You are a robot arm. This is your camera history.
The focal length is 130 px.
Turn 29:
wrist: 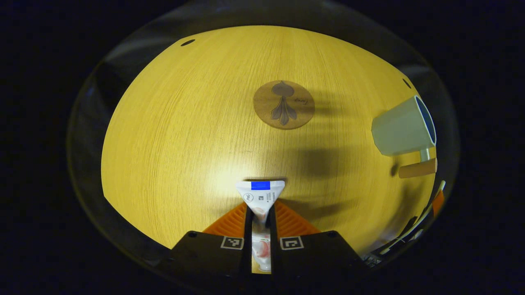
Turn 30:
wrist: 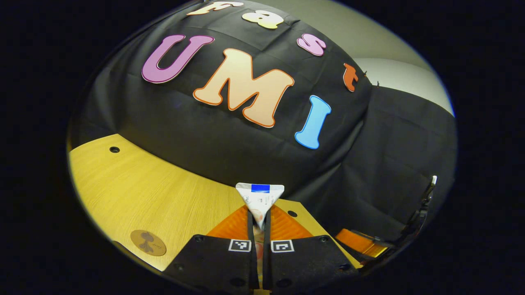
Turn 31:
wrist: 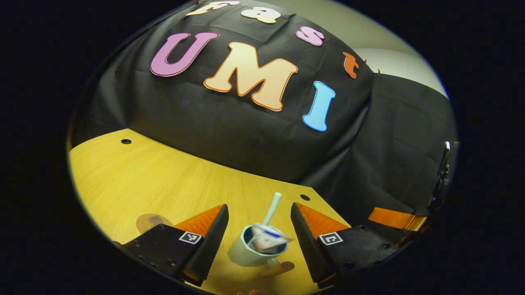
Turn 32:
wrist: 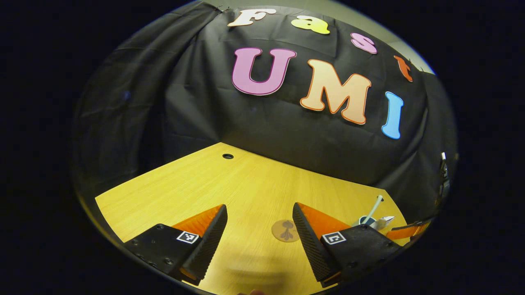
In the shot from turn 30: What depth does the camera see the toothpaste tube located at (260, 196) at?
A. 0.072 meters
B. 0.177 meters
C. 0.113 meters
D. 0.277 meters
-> C. 0.113 meters
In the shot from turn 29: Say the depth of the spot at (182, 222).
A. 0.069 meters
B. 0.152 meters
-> B. 0.152 meters
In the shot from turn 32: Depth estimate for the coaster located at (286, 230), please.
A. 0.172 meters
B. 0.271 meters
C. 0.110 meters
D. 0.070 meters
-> B. 0.271 meters
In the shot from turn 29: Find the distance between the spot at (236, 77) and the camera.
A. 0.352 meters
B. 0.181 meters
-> B. 0.181 meters
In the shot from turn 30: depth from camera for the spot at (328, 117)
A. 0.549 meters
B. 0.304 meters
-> A. 0.549 meters
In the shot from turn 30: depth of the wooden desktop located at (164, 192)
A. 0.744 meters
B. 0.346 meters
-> B. 0.346 meters
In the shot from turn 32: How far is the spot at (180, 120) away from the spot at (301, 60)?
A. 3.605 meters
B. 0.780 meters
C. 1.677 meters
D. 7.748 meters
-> B. 0.780 meters
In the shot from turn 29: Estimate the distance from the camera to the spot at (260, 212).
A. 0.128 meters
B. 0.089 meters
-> A. 0.128 meters
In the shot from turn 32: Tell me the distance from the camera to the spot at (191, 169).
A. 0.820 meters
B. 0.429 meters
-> B. 0.429 meters
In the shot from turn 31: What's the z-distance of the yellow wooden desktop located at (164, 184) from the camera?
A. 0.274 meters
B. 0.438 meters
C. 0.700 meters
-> A. 0.274 meters
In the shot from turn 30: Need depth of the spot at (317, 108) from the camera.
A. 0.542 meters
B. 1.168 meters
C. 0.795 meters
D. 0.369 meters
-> A. 0.542 meters
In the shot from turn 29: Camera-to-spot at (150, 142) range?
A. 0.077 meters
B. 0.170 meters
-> B. 0.170 meters
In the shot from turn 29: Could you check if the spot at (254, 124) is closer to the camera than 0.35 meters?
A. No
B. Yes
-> B. Yes
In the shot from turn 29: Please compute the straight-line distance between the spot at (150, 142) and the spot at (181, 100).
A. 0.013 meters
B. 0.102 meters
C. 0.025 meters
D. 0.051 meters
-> B. 0.102 meters
